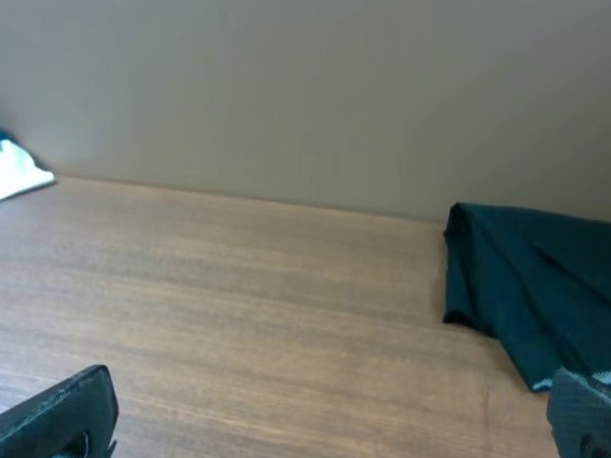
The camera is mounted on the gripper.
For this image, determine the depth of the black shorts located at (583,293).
Close to 39.9 centimeters.

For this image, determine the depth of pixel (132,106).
Close to 64.0 centimeters.

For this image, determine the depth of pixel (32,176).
Close to 69.0 centimeters.

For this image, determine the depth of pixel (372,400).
Close to 33.1 centimeters.

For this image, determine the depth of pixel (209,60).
Close to 58.2 centimeters.

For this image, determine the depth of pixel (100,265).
Close to 49.5 centimeters.

